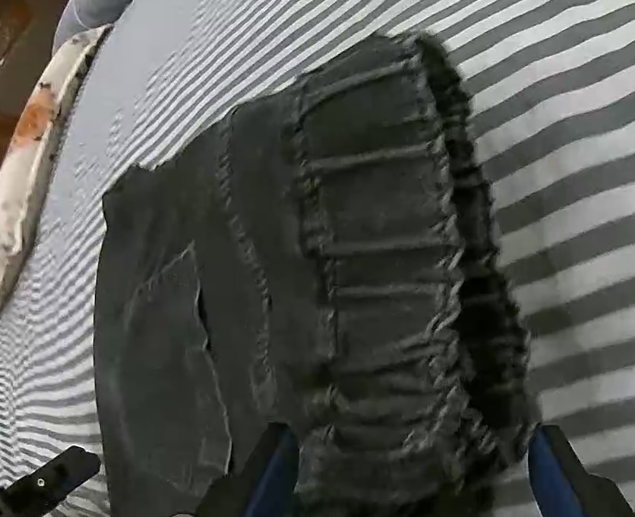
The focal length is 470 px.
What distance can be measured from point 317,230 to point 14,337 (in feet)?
2.646

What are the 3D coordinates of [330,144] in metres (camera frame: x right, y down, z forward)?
(0.003, -0.037, 0.150)

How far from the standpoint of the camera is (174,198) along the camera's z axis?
242 mm

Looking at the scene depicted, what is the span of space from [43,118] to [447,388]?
3.268ft

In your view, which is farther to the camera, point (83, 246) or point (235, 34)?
point (83, 246)

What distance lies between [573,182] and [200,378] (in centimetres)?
18.2

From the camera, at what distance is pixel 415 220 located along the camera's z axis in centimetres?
13.3

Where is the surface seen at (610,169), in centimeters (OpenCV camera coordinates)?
(8.5, -2.9, 11.7)

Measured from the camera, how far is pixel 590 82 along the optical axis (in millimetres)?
127

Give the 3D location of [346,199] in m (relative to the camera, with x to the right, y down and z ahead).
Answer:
(0.009, -0.019, 0.148)

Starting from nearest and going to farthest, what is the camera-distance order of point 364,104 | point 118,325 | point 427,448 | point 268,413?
point 427,448 → point 364,104 → point 268,413 → point 118,325

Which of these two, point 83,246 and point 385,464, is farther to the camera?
point 83,246

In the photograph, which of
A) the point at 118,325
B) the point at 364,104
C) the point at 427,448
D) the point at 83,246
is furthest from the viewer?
the point at 83,246

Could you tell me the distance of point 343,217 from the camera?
0.486 ft

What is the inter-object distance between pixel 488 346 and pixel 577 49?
0.109 m

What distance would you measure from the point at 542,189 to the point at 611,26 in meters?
0.070

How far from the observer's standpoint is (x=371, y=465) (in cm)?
12.6

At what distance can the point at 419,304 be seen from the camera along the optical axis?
130mm

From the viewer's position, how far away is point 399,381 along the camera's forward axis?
0.421ft

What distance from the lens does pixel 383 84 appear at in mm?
138

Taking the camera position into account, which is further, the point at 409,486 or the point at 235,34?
the point at 235,34

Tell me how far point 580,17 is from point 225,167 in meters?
0.152

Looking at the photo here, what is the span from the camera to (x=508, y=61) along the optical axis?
153 mm
